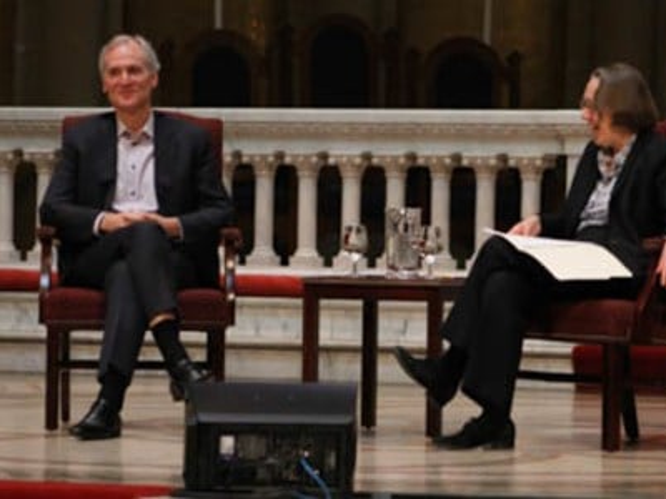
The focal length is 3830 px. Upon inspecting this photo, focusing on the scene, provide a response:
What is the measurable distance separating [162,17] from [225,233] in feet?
51.9

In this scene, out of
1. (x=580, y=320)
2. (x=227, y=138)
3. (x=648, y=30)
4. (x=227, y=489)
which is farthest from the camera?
(x=648, y=30)

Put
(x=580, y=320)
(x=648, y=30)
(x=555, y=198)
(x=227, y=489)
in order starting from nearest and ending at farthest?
(x=227, y=489)
(x=580, y=320)
(x=555, y=198)
(x=648, y=30)

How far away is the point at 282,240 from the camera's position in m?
23.1

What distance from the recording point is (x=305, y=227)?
1699cm

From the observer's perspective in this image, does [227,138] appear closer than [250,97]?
Yes

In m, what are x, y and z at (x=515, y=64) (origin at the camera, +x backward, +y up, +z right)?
(-23.86, 1.16, 1.14)

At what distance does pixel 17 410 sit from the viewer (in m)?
13.9

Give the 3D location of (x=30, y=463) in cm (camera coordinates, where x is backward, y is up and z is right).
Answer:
(-1080, -60, -85)

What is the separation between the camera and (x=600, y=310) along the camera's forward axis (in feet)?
38.5

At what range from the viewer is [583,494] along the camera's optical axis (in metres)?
9.80

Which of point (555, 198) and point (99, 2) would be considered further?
point (99, 2)

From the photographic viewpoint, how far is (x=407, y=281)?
12.1m

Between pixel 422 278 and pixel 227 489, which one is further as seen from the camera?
pixel 422 278

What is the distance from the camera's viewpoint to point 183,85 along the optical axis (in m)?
23.4

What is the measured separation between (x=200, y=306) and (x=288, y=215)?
1002 centimetres

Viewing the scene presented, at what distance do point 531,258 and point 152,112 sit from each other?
1.73m

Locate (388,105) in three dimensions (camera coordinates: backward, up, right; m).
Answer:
(-23.73, 0.89, 0.35)

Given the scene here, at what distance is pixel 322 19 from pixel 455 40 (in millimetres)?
953

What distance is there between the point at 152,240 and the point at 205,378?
0.47 metres

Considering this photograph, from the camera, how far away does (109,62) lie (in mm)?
12417

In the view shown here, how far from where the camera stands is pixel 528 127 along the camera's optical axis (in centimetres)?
1644

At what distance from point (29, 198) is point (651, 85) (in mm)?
4607
